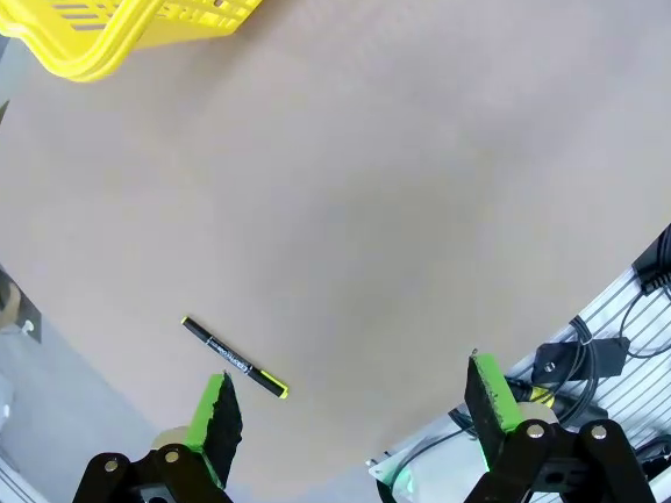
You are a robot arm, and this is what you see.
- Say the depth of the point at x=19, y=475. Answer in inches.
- 102 in
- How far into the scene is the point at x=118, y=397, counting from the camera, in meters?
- 1.79 m
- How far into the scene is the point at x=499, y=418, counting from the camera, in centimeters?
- 10 cm
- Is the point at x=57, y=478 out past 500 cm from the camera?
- no
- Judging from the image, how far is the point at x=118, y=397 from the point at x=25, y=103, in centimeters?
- 183 cm
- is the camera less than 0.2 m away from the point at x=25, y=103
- no
